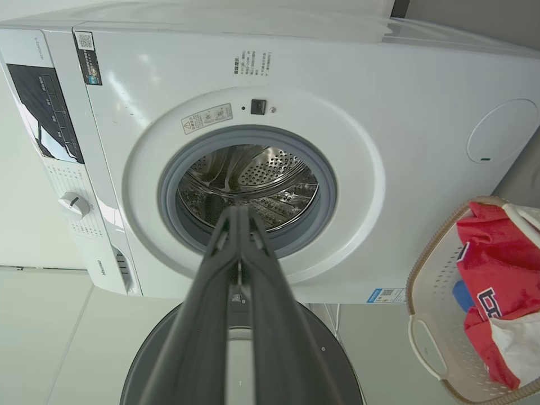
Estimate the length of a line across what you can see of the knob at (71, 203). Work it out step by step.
Actual span ≈ 5.3 cm
Endpoints: (63, 195), (84, 216)
Span in pixels = √((84 − 63)² + (216 − 195)²) = 30 px
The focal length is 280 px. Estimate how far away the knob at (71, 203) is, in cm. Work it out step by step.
Depth = focal length × actual span / span in pixels = 280 × 5.3 / 30 = 49.5 cm
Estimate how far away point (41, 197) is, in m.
1.226
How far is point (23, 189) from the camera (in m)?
1.217
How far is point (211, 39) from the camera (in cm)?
34.5
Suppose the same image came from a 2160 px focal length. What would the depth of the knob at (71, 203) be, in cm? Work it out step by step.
Depth = focal length × actual span / span in pixels = 2160 × 5.3 / 30 = 381.6 cm
